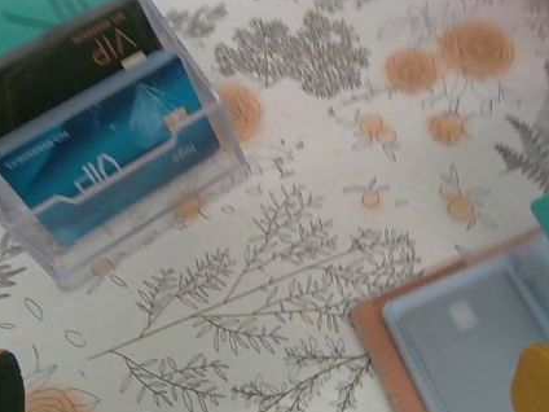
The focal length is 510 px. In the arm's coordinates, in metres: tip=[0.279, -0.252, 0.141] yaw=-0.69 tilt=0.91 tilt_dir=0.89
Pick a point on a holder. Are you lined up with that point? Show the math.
Holder: at (481, 345)
Where the gripper would land if lowered straight down: (270, 408)
Offset right in the image: about 0.088 m
Offset up in the image: about 0.022 m
Image right, in the arm's axes = (cos(yaw), sin(yaw)) = (cos(-0.69), sin(-0.69)) = (0.771, -0.637)
Image up, in the arm's axes = (-sin(yaw), cos(yaw)) = (0.637, 0.771)
Move = offset right * image right + offset up * image up = 0.088 * (0.771, -0.637) + 0.022 * (0.637, 0.771) = (0.082, -0.039) m
Goal = tip + move = (0.279, -0.252) + (0.082, -0.039) = (0.361, -0.291) m
Distance to move = sqrt(0.082^2 + (-0.039)^2) = 0.091 m
Lined up (within 0.02 m)? 0.091 >= 0.02, so no
